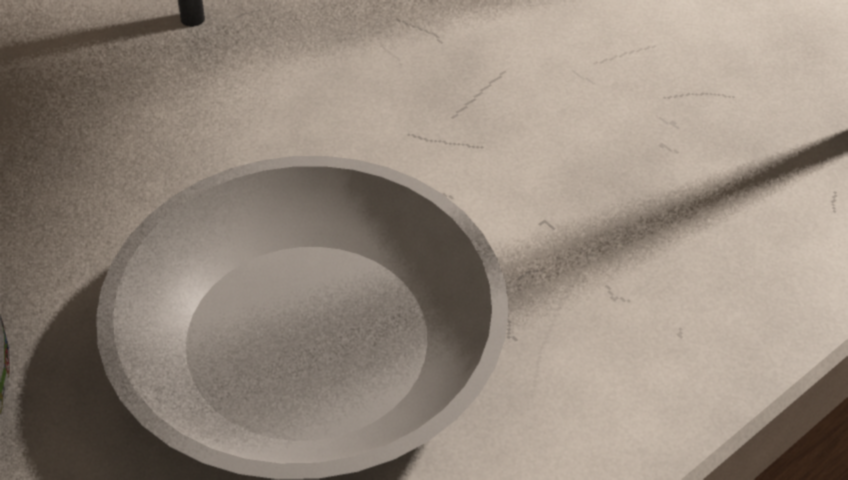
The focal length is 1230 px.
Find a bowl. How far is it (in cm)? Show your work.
Pixel: (302, 317)
Endpoints: (96, 317), (507, 317)
Size in pixels = 507 - 96 = 411 px
Actual size ~ 7.5 cm
Depth = focal length * actual size / size in pixels = 1230 * 7.5 / 411 = 22.4 cm
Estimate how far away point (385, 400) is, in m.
0.227
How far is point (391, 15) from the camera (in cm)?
30.7
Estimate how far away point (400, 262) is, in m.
0.247
